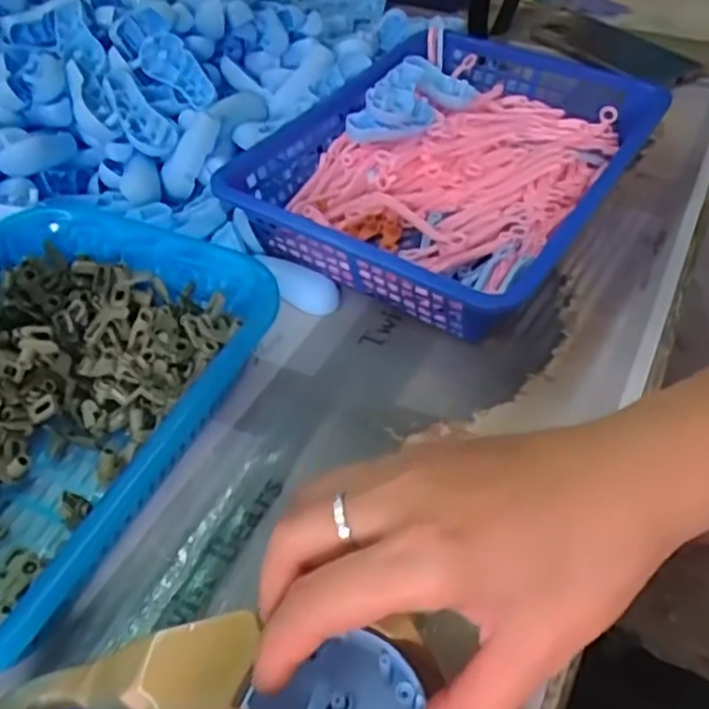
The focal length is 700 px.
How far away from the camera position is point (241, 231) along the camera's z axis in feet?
1.52

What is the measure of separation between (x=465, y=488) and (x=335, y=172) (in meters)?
0.35

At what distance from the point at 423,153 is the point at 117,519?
1.102ft

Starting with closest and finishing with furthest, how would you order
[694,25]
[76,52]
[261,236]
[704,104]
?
[261,236], [76,52], [704,104], [694,25]

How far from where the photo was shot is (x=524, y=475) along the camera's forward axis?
22.4 centimetres

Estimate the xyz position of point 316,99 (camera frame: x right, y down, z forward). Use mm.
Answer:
(-29, -195, 537)

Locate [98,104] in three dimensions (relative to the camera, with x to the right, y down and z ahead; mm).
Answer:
(-177, -173, 484)

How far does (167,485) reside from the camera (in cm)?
37.3

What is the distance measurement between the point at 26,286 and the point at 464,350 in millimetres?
256

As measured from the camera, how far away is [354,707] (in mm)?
257

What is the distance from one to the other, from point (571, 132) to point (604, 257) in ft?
0.40

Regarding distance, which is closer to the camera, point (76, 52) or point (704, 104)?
point (76, 52)

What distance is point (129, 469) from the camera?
0.34 meters

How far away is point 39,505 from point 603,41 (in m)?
0.68

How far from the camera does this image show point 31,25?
534 millimetres

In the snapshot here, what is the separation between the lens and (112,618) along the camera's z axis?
0.32 meters

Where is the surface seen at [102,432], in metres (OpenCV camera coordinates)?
(-0.134, 0.041, 0.372)

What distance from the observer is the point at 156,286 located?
0.41 m

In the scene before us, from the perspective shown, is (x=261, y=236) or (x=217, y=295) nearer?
(x=217, y=295)

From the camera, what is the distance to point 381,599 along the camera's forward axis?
0.690 ft

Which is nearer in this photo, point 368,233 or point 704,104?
point 368,233

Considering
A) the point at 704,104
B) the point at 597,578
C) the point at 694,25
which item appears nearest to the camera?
the point at 597,578

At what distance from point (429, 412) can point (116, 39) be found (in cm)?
37.7
